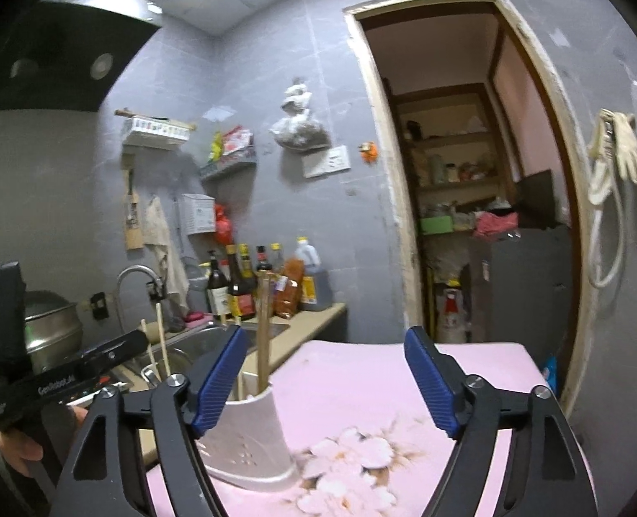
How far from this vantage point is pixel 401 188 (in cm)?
79.5

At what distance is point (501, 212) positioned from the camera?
148.9 centimetres

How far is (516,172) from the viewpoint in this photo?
4.672 ft

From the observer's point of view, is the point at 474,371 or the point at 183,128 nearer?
the point at 474,371

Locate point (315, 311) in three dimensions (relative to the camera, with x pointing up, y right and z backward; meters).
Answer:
(-0.178, -0.009, -0.850)

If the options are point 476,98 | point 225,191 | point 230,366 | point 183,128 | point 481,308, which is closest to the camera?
point 230,366

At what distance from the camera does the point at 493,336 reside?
3.229 ft

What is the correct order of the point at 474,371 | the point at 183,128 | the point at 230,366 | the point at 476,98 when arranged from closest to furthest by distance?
the point at 230,366 < the point at 474,371 < the point at 183,128 < the point at 476,98

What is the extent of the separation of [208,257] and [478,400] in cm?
109.1

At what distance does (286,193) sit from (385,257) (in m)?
0.437

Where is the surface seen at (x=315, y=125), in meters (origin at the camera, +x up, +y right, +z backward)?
(0.450, -0.011, -0.789)

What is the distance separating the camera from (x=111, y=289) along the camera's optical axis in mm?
621

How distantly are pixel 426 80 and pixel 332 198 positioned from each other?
1.705 metres

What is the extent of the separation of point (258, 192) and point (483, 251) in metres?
1.082

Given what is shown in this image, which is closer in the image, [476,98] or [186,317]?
[186,317]

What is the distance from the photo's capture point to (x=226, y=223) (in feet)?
3.337

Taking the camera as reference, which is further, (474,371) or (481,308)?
(481,308)

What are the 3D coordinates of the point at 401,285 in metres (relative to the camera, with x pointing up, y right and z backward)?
(-0.088, 0.275, -0.820)

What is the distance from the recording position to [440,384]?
7.4cm

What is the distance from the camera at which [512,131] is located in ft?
4.256

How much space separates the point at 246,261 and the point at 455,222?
5.106ft

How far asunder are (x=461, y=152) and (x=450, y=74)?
697 mm

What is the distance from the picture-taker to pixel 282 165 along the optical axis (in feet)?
3.093
